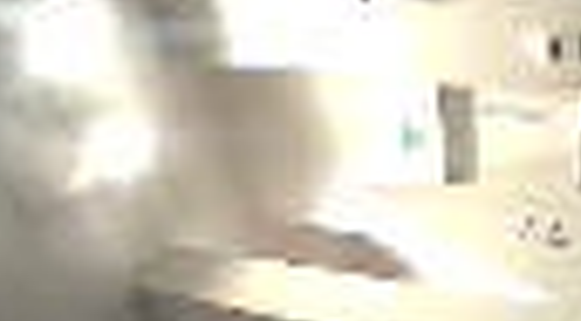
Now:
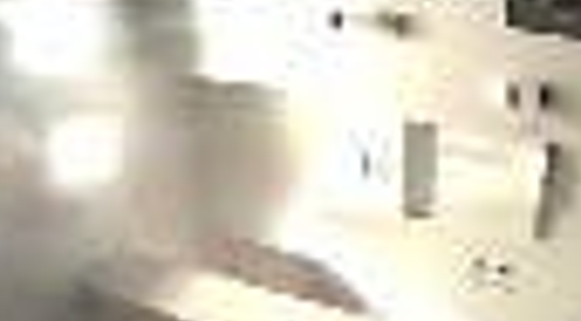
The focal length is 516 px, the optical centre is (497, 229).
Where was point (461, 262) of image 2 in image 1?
[511, 223]
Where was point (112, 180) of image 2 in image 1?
[153, 176]
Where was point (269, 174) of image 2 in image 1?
[309, 151]
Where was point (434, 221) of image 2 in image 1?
[478, 184]
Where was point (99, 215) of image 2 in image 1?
[143, 212]
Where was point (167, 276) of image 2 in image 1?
[218, 267]
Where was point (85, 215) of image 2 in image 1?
[129, 214]
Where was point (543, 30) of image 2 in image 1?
out of view
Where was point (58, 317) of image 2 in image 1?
out of view
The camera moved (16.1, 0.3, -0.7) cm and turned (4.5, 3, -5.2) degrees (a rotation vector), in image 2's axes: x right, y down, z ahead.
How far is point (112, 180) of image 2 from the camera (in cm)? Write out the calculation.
Match in image 1: (153, 176)
Lens distortion: too large to triangulate
Depth ≈ 313.7 cm
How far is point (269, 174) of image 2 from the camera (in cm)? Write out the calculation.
Match in image 1: (309, 151)
Lens distortion: too large to triangulate
Depth ≈ 389.0 cm
